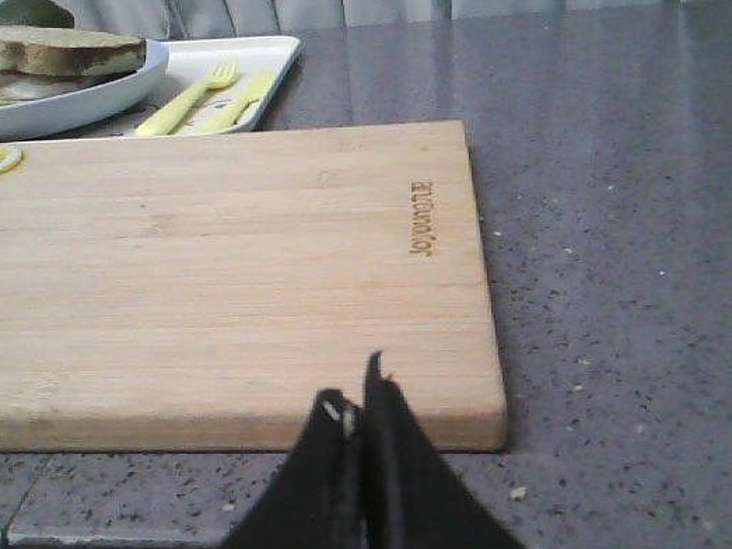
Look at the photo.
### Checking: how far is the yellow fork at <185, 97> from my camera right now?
about 49.9 cm

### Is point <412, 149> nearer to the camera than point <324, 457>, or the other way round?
point <324, 457>

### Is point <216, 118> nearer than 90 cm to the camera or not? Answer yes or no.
yes

